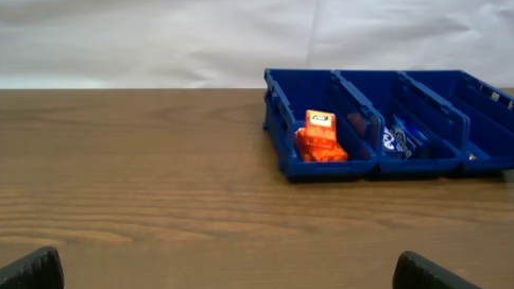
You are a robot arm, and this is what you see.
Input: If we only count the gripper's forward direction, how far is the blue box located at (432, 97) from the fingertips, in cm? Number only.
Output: 34
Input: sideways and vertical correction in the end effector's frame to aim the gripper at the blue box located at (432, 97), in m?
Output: right: 0.24, down: 0.06
